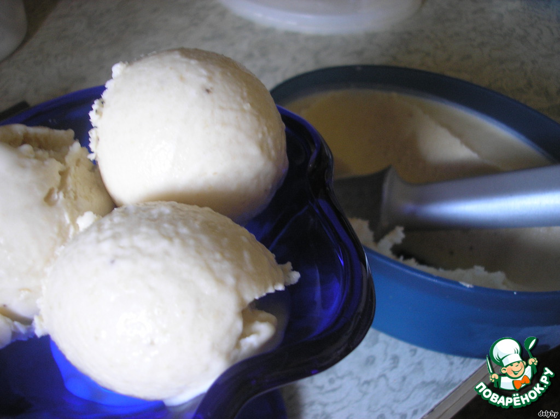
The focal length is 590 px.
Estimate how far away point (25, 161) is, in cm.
15.0
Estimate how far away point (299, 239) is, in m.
0.158
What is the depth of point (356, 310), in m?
0.136
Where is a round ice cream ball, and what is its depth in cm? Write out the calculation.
Location: (161, 300)
Edge pixels: (36, 320), (298, 275)
Span in the image = √((298 − 36)² + (320 − 275)²) = 266 px
Actual span ≈ 6.0 cm
Depth = focal length × actual span / span in the image = 590 × 6.0 / 266 = 13.3 cm
